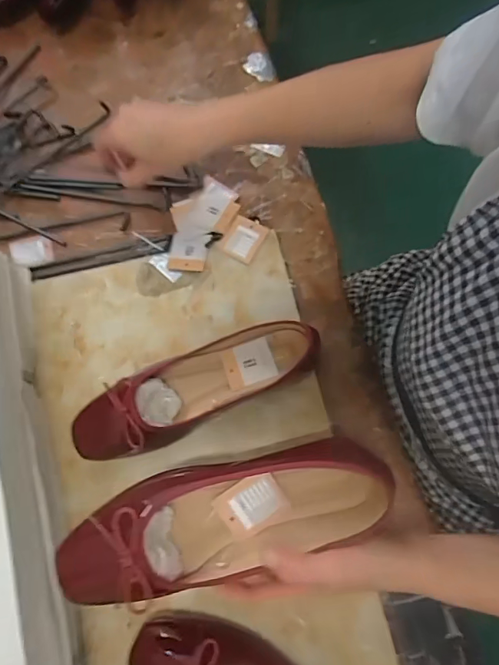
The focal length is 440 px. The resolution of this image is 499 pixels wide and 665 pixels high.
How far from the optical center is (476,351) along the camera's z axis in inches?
12.01

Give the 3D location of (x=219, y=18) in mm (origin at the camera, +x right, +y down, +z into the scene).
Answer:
(-42, -448, 626)

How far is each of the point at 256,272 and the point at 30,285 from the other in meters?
0.261

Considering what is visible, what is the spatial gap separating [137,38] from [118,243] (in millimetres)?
327

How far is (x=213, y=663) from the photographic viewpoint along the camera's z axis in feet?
1.169

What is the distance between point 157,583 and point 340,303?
33.5 cm

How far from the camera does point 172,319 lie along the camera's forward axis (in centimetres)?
49.1

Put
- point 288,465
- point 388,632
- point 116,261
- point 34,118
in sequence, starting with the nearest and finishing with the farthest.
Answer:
point 288,465, point 388,632, point 116,261, point 34,118

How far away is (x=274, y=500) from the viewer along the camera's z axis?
1.146 ft

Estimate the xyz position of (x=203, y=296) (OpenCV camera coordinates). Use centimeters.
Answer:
(-5.2, -4.0, 49.6)

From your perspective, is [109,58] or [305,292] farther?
[109,58]

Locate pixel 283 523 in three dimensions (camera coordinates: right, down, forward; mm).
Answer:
(27, 154, 352)

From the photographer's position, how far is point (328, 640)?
411 millimetres

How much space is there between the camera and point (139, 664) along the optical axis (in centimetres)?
38.0

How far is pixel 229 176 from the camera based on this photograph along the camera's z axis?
54.8 cm

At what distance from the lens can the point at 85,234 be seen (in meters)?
0.527

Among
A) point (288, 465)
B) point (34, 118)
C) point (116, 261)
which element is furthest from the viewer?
point (34, 118)

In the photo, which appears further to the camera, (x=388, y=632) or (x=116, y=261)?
(x=116, y=261)

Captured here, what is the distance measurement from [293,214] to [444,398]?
290mm

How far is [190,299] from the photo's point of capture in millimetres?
496

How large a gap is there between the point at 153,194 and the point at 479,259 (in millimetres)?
387

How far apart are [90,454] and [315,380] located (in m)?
0.237

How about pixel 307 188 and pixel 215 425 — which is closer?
pixel 215 425
